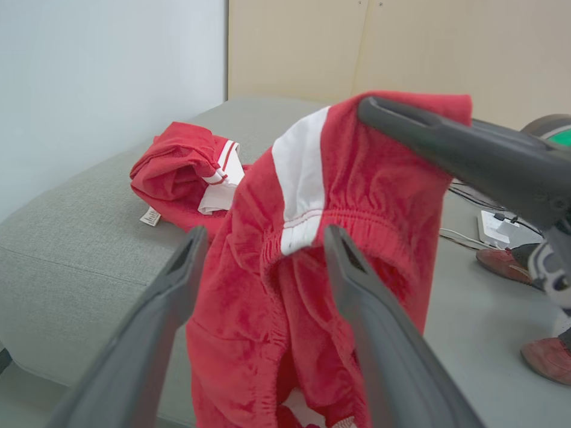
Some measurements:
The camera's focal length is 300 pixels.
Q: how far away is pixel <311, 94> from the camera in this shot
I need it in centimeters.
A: That's 115.9 centimeters.
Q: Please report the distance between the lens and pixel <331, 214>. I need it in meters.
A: Roughly 0.150 meters from the viewpoint.
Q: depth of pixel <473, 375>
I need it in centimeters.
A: About 61.6 centimeters from the camera.
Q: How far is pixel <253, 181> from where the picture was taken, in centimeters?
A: Approximately 17.0 centimeters.
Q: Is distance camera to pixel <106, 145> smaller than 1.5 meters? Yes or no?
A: yes
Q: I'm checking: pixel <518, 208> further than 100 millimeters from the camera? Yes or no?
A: yes
